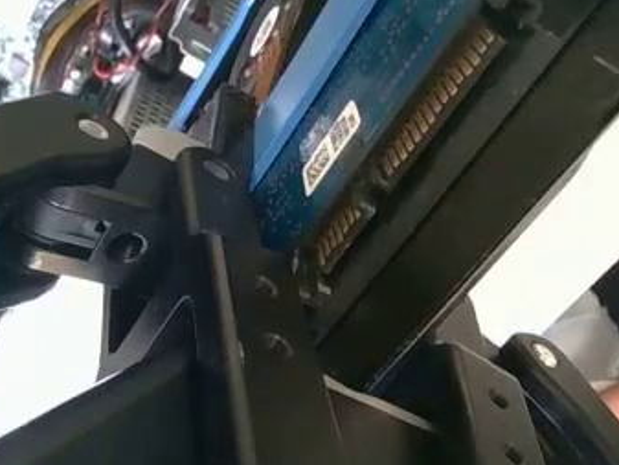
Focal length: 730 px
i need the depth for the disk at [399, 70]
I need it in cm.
It's roughly 10.8 cm from the lens.
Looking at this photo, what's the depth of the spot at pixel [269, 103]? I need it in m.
0.143 m or so.
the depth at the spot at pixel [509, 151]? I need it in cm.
9.5 cm, roughly.
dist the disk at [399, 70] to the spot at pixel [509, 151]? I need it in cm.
About 2.3 cm apart.
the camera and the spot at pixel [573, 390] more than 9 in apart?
no
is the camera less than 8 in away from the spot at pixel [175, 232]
yes
